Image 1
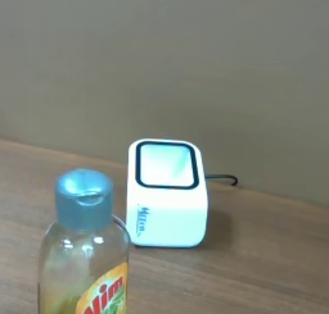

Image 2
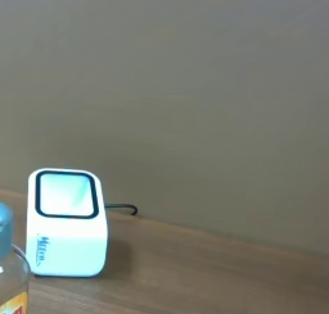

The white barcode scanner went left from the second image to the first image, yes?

No.

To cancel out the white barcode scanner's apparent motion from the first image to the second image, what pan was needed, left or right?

Left.

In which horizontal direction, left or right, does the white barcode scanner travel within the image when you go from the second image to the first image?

Right.

